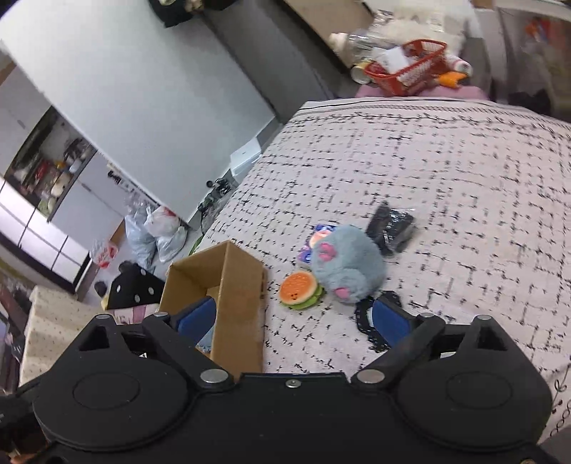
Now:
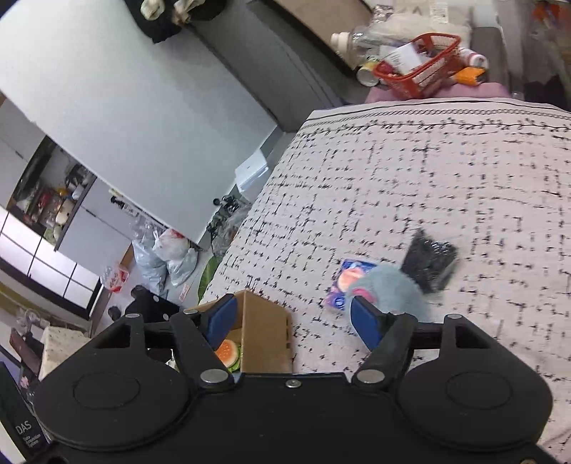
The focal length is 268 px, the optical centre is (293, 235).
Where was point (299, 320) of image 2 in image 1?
[274, 276]
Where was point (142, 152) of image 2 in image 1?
[143, 130]
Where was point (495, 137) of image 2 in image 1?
[464, 131]
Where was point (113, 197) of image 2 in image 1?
[110, 172]
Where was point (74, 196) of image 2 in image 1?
[71, 170]
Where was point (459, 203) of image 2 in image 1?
[423, 183]
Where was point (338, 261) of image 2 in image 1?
[312, 227]
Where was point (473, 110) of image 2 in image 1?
[448, 108]
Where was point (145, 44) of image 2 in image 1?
[157, 27]
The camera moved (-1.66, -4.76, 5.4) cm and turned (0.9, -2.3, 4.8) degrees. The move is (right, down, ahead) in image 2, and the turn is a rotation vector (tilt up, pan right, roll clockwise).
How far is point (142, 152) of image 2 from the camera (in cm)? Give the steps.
Same point in image 1: (143, 130)
Lens distortion: too large to triangulate
Estimated depth ≈ 112.2 cm
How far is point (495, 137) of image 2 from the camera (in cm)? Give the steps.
Same point in image 1: (464, 131)
Lens distortion: too large to triangulate
Estimated depth ≈ 29.2 cm
